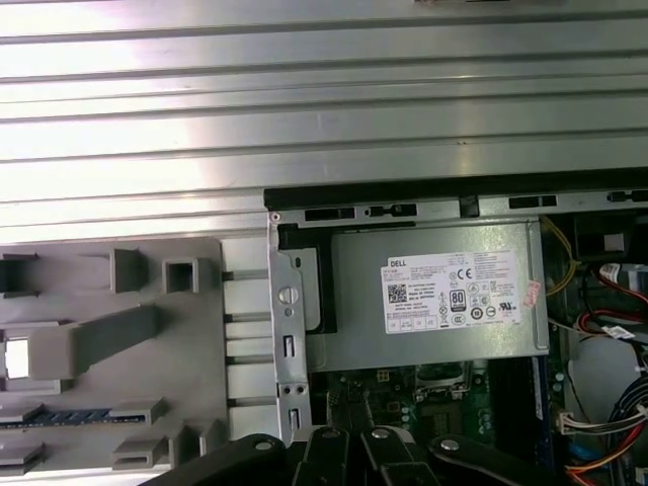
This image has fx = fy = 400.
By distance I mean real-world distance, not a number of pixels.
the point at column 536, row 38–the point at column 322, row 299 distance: 36.5cm.
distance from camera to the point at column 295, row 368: 20.8cm.
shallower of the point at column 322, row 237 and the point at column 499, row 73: The point at column 322, row 237.
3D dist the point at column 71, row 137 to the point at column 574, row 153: 49.0cm.
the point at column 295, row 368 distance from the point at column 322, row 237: 7.0cm.
